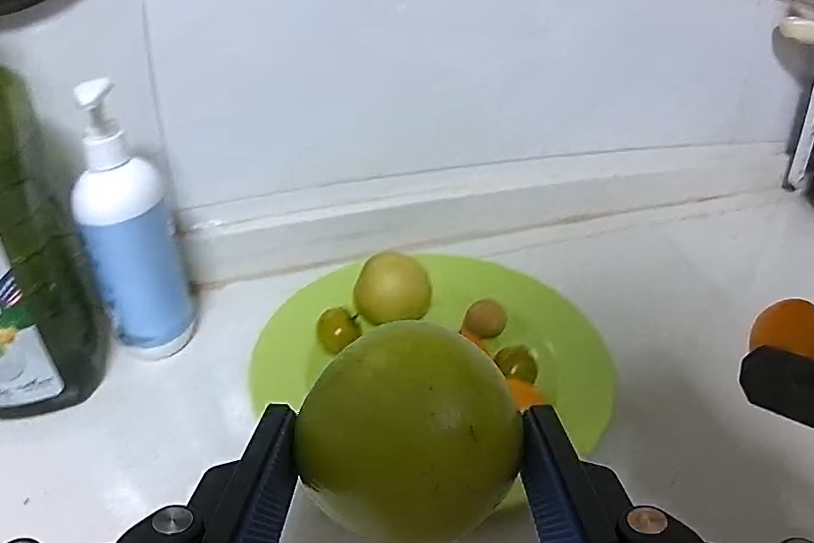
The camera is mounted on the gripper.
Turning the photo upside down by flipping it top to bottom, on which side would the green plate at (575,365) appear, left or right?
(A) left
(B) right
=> B
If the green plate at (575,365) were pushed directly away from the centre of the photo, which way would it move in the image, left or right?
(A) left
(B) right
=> B
